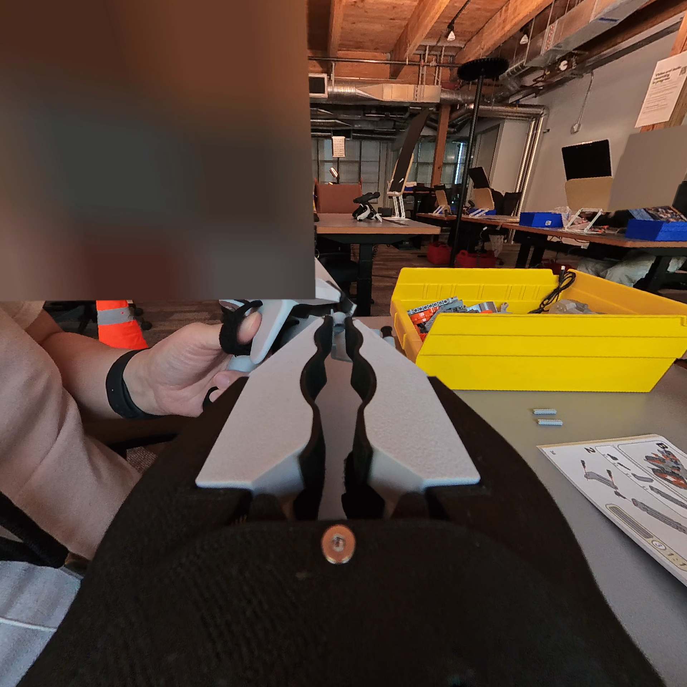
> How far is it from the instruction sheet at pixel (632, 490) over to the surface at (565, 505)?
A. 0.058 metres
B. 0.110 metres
A. 0.058 metres
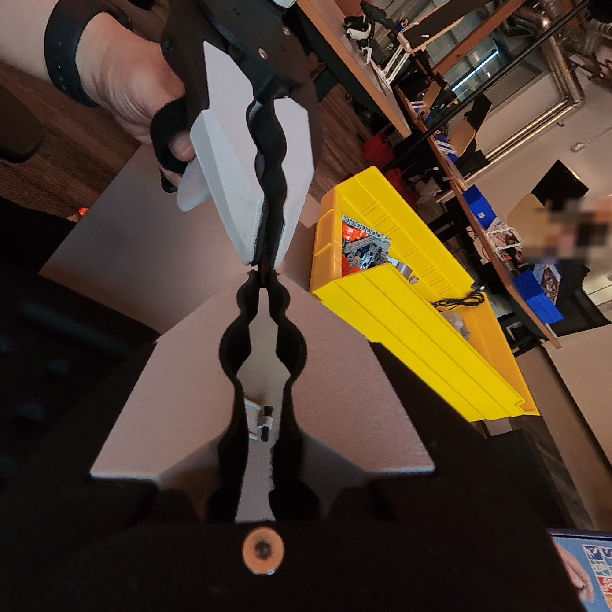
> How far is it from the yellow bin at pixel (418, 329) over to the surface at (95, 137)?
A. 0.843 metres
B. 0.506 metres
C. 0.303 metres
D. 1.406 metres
D. 1.406 metres
